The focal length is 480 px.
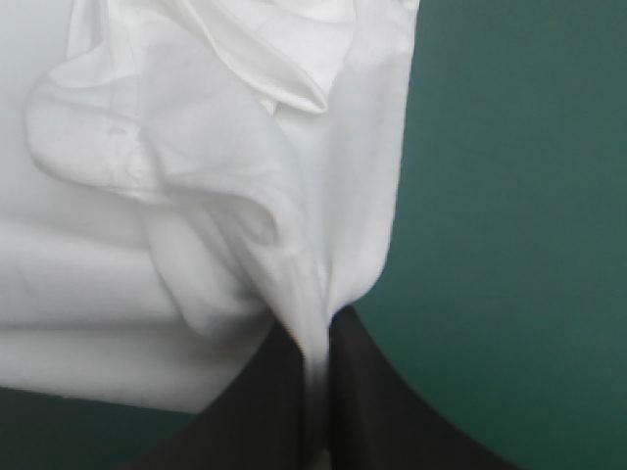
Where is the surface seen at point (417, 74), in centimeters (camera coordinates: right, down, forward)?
(5.4, -7.0, 24.8)

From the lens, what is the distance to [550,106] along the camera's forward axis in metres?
0.253

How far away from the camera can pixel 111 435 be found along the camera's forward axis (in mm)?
253

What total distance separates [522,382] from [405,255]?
0.097m

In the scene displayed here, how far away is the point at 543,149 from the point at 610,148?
36mm

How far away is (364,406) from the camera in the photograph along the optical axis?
75 mm

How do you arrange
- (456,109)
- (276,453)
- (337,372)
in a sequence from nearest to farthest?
(276,453) → (337,372) → (456,109)

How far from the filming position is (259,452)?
62 millimetres

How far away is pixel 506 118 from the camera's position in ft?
0.829

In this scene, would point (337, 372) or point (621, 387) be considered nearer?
point (337, 372)

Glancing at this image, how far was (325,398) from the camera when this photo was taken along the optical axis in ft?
0.343

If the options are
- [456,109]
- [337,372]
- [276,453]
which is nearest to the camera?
[276,453]

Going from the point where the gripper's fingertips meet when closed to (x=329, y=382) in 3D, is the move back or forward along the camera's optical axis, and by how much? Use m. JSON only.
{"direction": "back", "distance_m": 0.023}

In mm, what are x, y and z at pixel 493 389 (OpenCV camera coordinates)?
(100, 97, 269)

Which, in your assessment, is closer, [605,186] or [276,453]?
[276,453]

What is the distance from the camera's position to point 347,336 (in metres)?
0.100

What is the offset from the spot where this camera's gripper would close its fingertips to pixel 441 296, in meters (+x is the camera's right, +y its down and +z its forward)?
(0.068, 0.013, 0.140)

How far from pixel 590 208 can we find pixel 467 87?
9.2cm

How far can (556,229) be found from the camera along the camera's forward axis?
0.260m

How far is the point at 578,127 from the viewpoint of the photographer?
25.5cm

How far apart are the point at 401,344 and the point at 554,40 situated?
0.177 metres

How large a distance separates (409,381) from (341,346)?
0.617 feet

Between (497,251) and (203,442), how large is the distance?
22.7cm

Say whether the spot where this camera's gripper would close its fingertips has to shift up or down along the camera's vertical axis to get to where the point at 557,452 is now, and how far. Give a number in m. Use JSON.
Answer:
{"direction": "down", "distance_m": 0.103}

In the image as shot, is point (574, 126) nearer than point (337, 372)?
No

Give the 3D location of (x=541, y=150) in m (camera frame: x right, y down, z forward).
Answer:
(0.120, -0.033, 0.255)

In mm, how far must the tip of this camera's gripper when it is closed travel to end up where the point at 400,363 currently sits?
158
